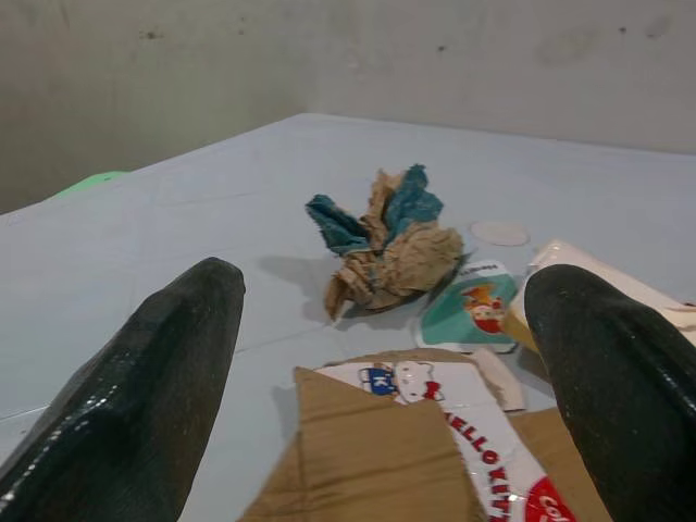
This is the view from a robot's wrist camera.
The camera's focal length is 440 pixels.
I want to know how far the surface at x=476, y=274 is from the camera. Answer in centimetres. 29 cm
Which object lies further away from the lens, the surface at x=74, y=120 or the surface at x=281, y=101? the surface at x=74, y=120
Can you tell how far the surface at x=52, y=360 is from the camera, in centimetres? 23 cm
